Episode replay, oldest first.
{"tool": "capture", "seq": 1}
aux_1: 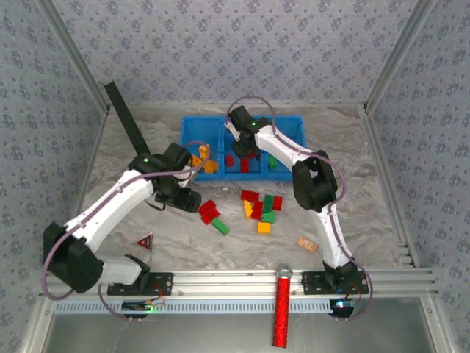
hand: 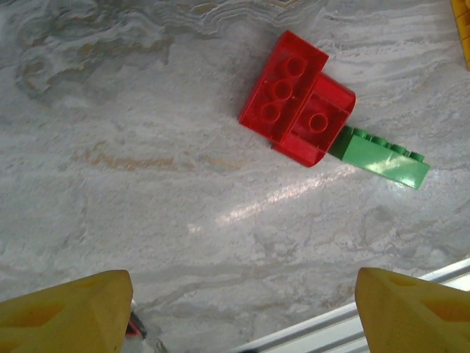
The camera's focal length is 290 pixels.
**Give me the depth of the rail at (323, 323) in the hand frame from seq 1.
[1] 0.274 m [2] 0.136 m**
1

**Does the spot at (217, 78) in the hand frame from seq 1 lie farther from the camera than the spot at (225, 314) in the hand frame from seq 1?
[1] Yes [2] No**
2

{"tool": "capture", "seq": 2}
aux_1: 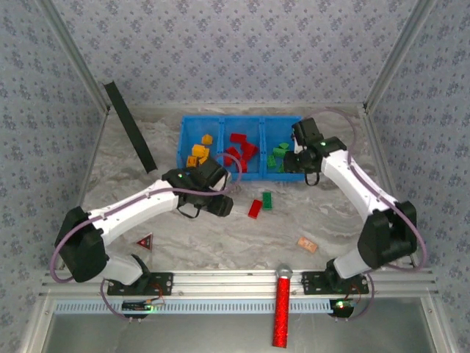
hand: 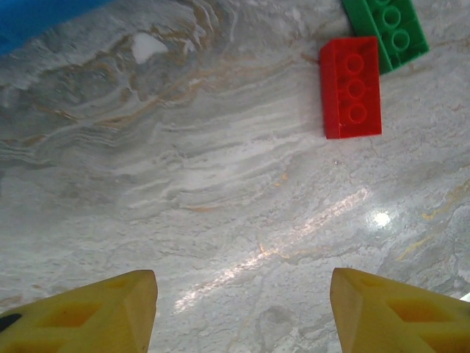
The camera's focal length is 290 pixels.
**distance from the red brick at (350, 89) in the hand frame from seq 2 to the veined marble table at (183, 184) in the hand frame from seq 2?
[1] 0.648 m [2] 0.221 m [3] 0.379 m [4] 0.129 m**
4

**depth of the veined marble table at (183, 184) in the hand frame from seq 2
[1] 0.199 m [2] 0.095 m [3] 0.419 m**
1

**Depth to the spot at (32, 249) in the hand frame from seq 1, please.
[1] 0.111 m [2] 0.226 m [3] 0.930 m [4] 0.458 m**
2

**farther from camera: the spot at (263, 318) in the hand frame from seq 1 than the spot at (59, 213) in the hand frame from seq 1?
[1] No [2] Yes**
2

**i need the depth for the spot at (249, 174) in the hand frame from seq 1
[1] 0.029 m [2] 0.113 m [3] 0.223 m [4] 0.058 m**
3

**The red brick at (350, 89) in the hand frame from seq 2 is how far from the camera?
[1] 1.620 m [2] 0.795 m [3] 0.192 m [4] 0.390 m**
3

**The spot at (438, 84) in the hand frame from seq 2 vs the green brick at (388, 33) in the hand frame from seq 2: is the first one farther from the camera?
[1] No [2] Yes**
2

